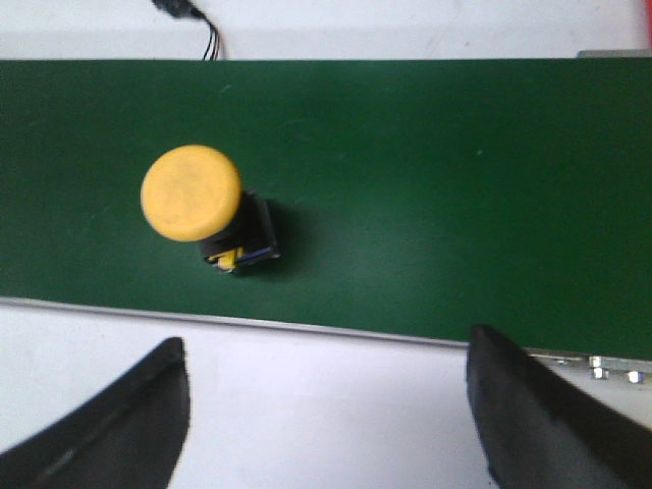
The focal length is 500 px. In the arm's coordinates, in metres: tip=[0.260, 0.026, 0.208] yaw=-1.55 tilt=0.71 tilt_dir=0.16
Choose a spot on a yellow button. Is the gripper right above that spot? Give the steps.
Yellow button: at (191, 191)
Spot straight below the gripper: (374, 396)
Gap right in the image: about -0.057 m
Gap up in the image: about 0.068 m
Image right, in the arm's axes = (cos(yaw), sin(yaw)) = (cos(-1.55), sin(-1.55)) = (0.021, -1.000)
Image up, in the arm's axes = (-sin(yaw), cos(yaw)) = (1.000, 0.021)
Move = gap right * image right + gap up * image up = -0.057 * (0.021, -1.000) + 0.068 * (1.000, 0.021) = (0.067, 0.058) m
Goal = tip + move = (0.260, 0.026) + (0.067, 0.058) = (0.327, 0.084) m
Distance to move = sqrt(0.067^2 + 0.058^2) = 0.089 m
Lined up (within 0.02 m)? 0.089 >= 0.02, so no
